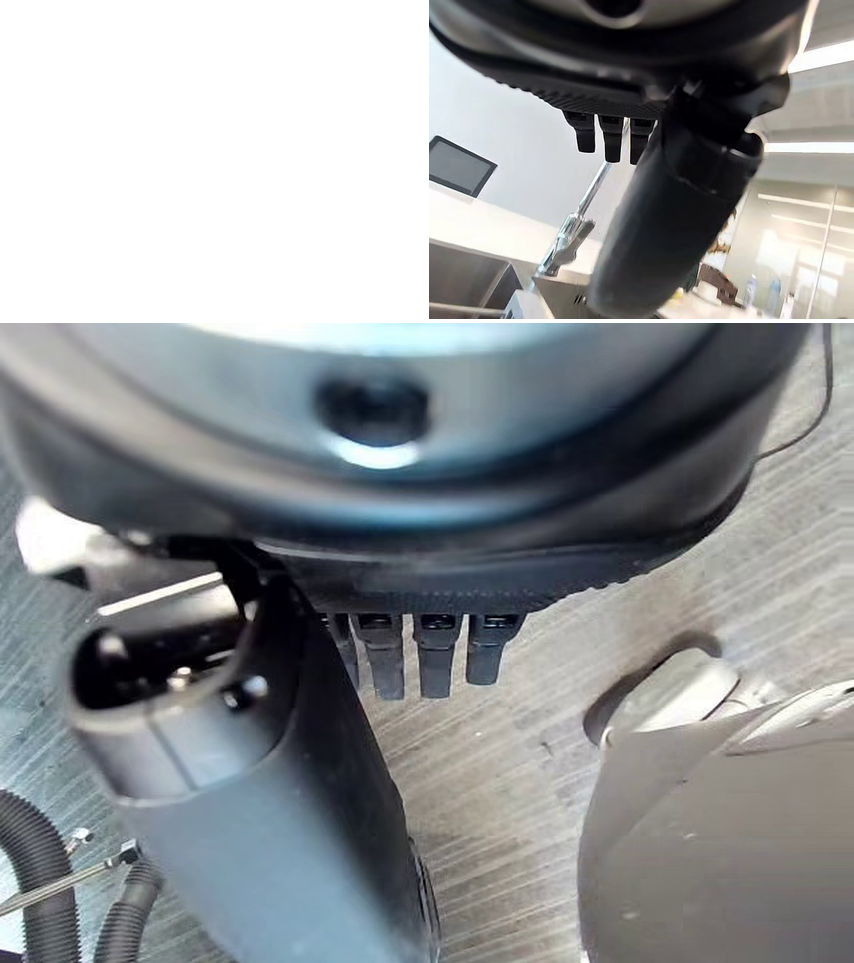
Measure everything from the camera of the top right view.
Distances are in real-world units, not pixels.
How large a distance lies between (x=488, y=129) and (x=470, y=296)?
1181 mm

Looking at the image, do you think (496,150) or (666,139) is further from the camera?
(496,150)

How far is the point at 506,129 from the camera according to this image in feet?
4.17

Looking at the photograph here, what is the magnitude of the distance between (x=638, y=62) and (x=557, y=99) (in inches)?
1.54

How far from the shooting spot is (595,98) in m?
0.07

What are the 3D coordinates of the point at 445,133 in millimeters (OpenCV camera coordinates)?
(-1092, -182, 1070)

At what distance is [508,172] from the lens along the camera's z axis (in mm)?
1297

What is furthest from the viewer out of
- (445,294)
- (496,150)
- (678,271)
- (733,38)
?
(496,150)

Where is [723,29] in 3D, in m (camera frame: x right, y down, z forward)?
(0.015, -0.029, 0.043)

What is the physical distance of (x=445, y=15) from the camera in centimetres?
4.2

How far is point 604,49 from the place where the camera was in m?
0.05

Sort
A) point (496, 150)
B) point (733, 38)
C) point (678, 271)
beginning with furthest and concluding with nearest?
point (496, 150)
point (678, 271)
point (733, 38)

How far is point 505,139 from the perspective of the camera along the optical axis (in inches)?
50.10

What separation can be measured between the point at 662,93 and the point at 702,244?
4.5 centimetres

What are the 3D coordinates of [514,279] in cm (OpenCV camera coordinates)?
(-25.2, 20.6, 37.4)

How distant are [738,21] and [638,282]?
0.08 meters

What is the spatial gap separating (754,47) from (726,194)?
3.5cm

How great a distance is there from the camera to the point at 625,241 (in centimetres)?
6.7

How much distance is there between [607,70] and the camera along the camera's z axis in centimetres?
5.0

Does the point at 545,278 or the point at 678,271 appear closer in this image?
the point at 678,271

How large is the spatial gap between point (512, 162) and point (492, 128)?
0.737 feet

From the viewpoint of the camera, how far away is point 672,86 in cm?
5.4

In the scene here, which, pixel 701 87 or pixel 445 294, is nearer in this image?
pixel 701 87
